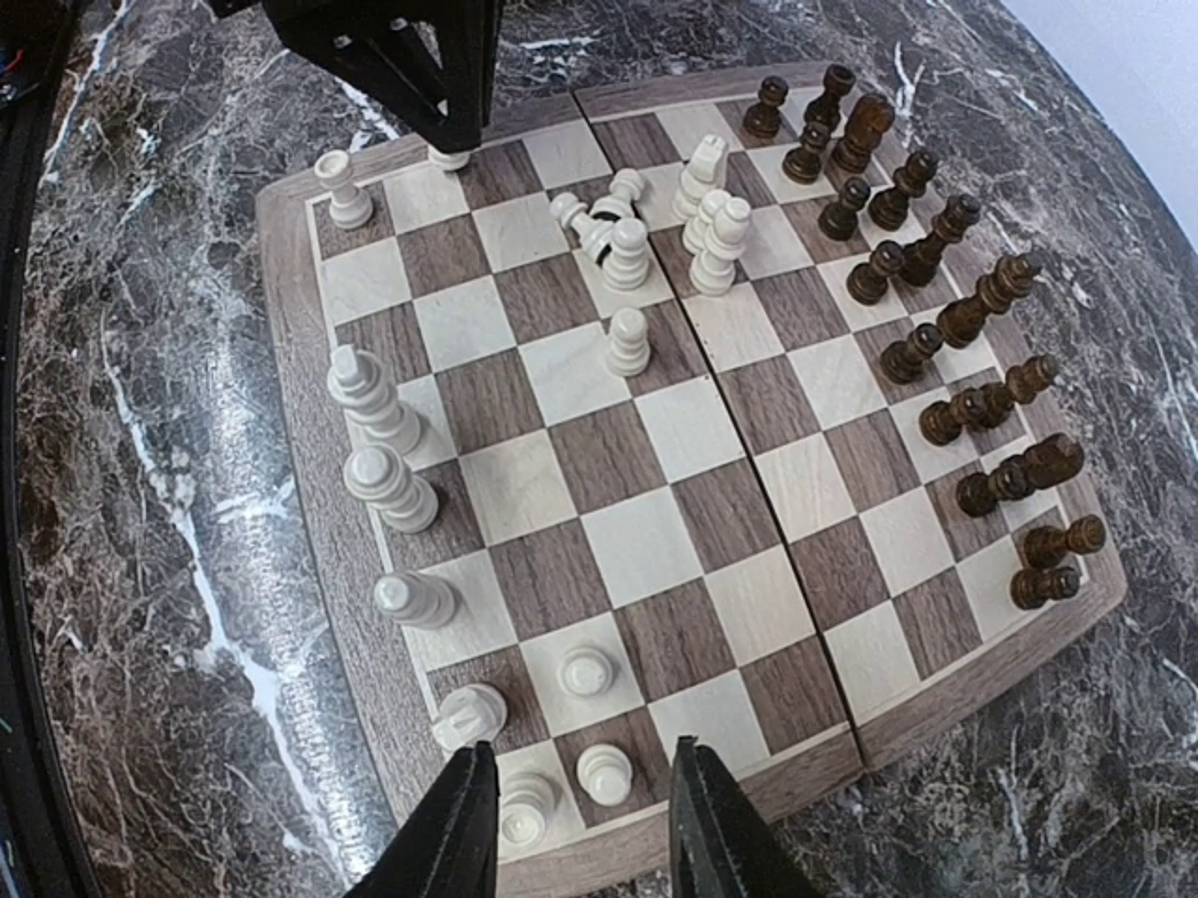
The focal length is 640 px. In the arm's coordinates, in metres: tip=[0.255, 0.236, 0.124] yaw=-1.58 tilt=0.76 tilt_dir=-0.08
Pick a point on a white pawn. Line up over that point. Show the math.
White pawn: pixel (350, 206)
Spot straight below the gripper: (566, 719)
Error right in the image ≈ -0.082 m
Error up in the image ≈ 0.174 m
Image right, in the arm's axes = (cos(yaw), sin(yaw)) = (cos(-1.58), sin(-1.58)) = (-0.009, -1.000)
Image up, in the arm's axes = (-sin(yaw), cos(yaw)) = (1.000, -0.009)
Move = error right × image right + error up × image up = -0.082 × (-0.009, -1.000) + 0.174 × (1.000, -0.009) = (0.175, 0.080) m
Target = tip + move = (0.255, 0.236) + (0.175, 0.080) = (0.430, 0.316) m
Distance to move = √(0.175² + 0.080²) = 0.192 m
Lined up before moving (within 0.02 m)? 0.192 ≥ 0.02, so no
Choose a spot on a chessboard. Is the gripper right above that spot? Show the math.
Chessboard: pixel (734, 519)
Spot straight below the gripper: (566, 719)
Error right in the image ≈ 0.052 m
Error up in the image ≈ 0.060 m
Image right, in the arm's axes = (cos(yaw), sin(yaw)) = (cos(-1.58), sin(-1.58)) = (-0.009, -1.000)
Image up, in the arm's axes = (-sin(yaw), cos(yaw)) = (1.000, -0.009)
Move = error right × image right + error up × image up = 0.052 × (-0.009, -1.000) + 0.060 × (1.000, -0.009) = (0.060, -0.053) m
Target = tip + move = (0.255, 0.236) + (0.060, -0.053) = (0.315, 0.183) m
Distance to move = √(0.060² + (-0.053)²) = 0.080 m
Lined up (within 0.02 m)? 0.080 ≥ 0.02, so no
